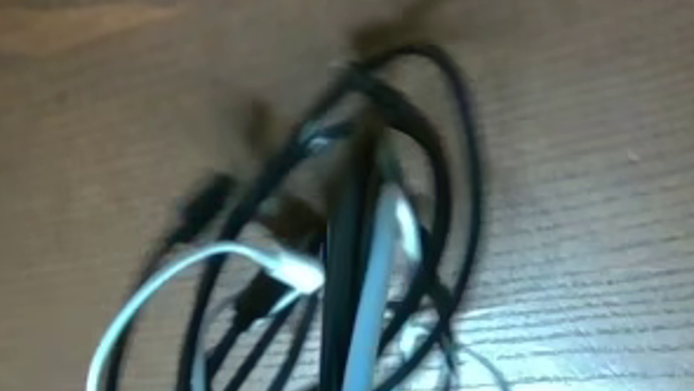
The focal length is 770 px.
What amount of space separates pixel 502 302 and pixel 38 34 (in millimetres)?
193

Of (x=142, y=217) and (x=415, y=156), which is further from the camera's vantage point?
(x=142, y=217)

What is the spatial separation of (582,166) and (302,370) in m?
0.12

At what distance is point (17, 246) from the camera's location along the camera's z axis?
0.985 feet

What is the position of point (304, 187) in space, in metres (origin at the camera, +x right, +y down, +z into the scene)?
(-0.015, -0.003, 0.268)

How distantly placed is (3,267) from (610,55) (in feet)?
0.79

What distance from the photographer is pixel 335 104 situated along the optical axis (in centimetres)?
25.9

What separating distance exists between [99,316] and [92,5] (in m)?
0.12

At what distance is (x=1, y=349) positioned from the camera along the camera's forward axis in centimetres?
31.2

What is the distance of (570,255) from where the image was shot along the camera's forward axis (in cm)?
25.1

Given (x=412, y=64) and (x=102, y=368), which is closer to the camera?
(x=412, y=64)

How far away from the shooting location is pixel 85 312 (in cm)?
29.9

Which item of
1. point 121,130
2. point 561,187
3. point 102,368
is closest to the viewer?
point 561,187

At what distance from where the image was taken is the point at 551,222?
25.0 centimetres

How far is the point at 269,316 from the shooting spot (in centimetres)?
28.1

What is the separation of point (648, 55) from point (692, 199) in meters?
0.05

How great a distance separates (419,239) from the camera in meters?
0.26

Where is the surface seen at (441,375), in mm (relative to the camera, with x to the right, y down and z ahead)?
(33, 64, 269)

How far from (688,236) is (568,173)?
4.2 cm

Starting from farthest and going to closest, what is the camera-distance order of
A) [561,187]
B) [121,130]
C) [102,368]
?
[102,368]
[121,130]
[561,187]

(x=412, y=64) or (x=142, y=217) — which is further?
(x=142, y=217)

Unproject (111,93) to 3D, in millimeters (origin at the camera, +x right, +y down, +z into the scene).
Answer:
(-86, -37, 278)

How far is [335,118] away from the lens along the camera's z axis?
26.0 cm
